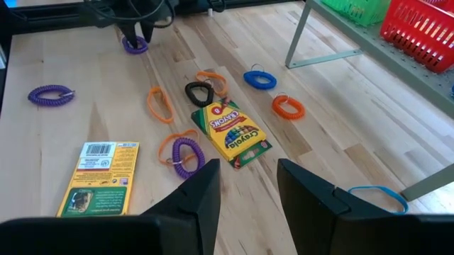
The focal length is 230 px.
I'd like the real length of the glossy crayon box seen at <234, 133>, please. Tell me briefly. around 11.1cm
